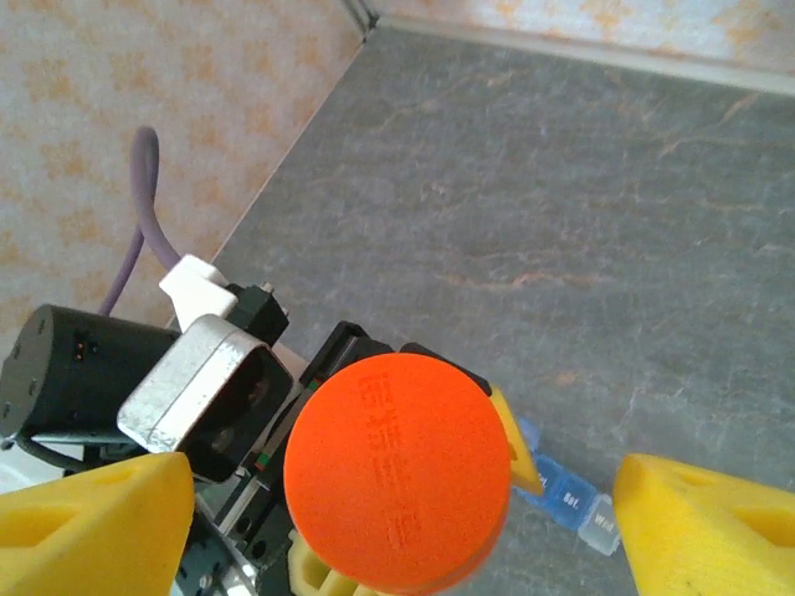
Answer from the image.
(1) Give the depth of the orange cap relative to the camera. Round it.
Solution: about 10 centimetres
